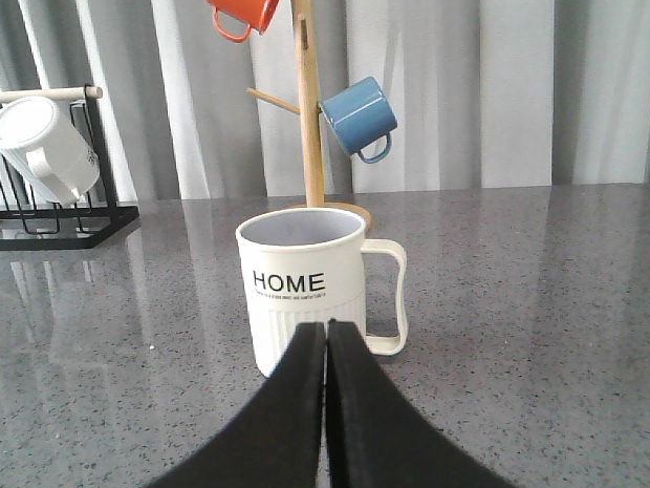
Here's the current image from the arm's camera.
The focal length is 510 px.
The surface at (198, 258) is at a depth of 54.6 centimetres.
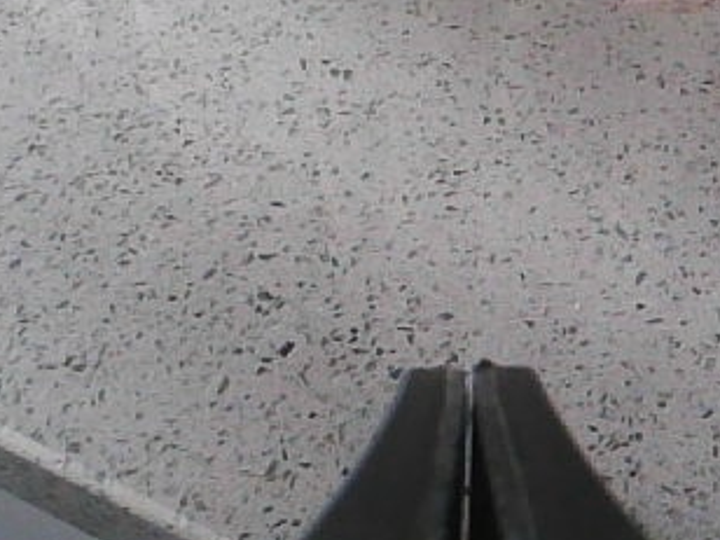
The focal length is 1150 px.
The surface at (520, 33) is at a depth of 29.7 centimetres.
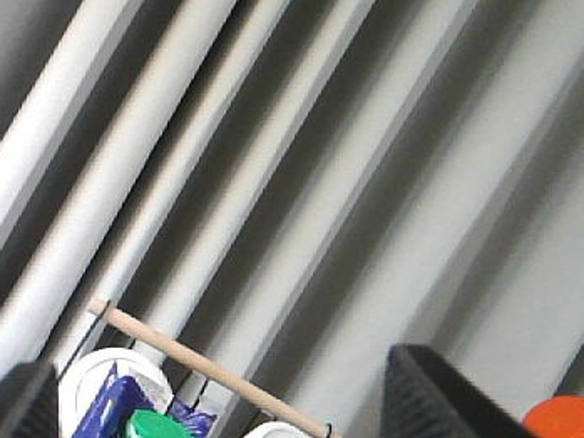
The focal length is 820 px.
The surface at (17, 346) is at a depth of 80.3 centimetres.
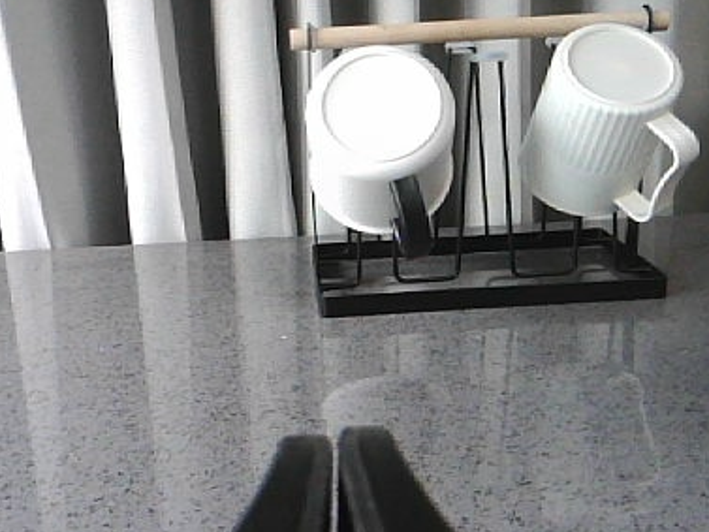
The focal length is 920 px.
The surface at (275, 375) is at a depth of 50.4 centimetres.
